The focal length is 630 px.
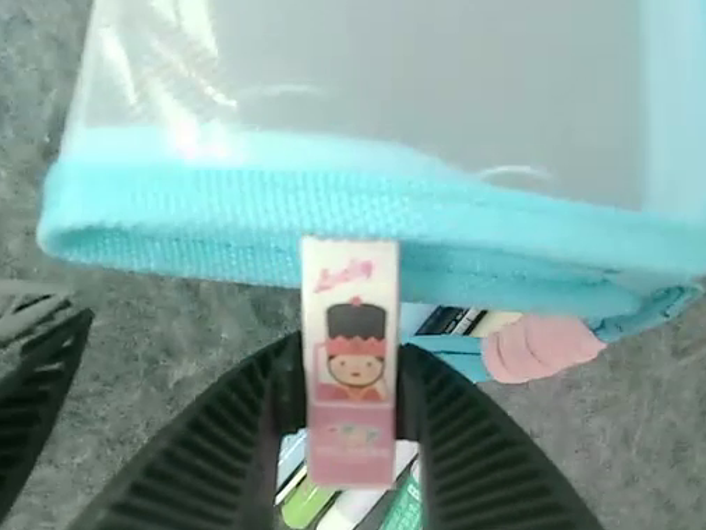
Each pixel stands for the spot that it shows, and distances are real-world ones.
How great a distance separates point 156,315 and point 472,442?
149 mm

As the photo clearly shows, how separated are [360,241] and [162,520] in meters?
0.05

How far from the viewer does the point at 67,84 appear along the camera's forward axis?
20.3 centimetres

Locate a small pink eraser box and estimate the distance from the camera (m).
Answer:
(349, 293), 0.107 m

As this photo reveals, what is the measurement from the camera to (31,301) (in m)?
0.12

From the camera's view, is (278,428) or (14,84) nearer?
(278,428)

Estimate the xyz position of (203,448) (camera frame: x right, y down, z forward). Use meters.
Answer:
(-0.022, 0.027, 0.093)

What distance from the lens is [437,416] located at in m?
0.10

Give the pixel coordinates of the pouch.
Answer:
(402, 80)

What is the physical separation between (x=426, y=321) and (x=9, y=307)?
0.13 metres

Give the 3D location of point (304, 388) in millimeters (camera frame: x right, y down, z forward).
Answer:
(-9, 22, 115)

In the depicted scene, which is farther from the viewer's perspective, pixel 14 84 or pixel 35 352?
pixel 14 84

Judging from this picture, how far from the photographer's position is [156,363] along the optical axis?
0.22m

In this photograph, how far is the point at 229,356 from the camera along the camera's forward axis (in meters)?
0.22

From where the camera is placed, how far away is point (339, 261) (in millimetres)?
105

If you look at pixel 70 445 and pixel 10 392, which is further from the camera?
pixel 70 445

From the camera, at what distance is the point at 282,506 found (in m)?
0.23

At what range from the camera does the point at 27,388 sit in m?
0.12
